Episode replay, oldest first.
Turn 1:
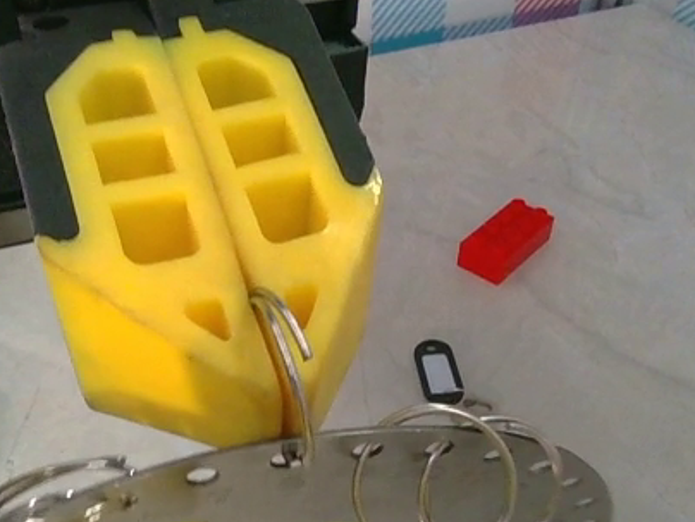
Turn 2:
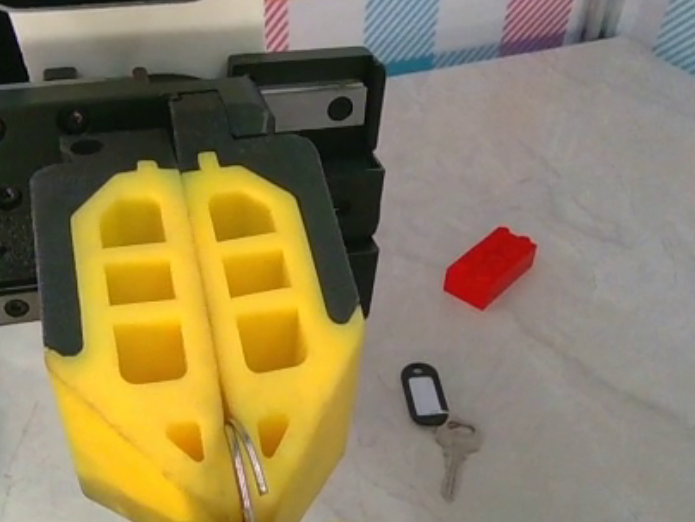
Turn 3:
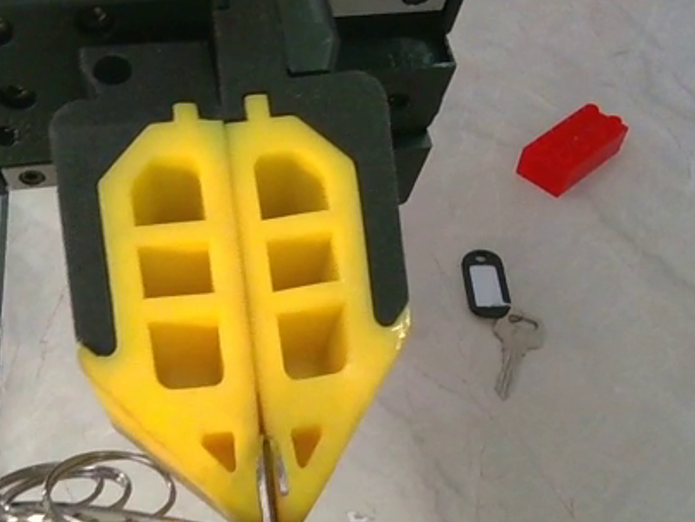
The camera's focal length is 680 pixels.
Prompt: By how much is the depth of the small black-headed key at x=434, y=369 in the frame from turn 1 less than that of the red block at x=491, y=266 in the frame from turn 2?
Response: 0.067 m

